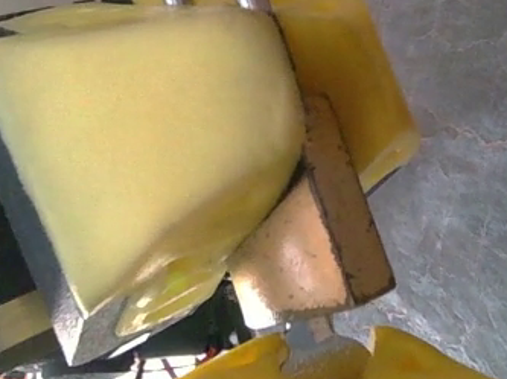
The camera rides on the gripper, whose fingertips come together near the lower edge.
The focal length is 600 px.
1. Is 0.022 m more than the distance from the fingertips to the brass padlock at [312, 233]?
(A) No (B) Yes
(A)
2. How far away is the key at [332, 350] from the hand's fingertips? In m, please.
0.011 m
